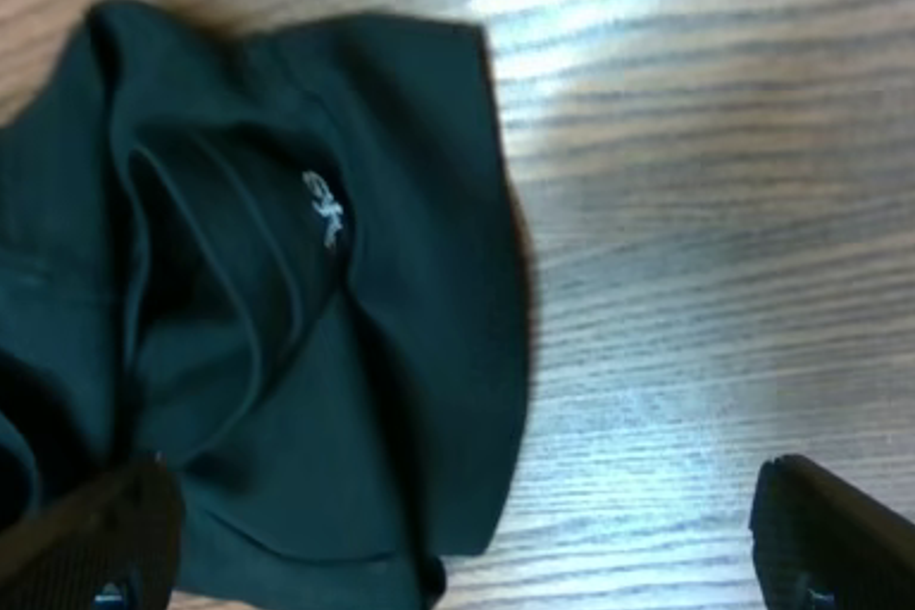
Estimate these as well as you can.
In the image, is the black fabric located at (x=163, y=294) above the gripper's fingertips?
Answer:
yes
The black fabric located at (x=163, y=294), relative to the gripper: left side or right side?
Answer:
left
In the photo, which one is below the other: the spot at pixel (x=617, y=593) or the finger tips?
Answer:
the spot at pixel (x=617, y=593)
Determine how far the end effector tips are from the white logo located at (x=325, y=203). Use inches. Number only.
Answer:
4.9
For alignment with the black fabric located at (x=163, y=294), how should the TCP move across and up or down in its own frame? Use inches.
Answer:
3.5 to the left, 1.8 down
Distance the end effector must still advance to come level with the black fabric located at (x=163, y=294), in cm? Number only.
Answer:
12.4
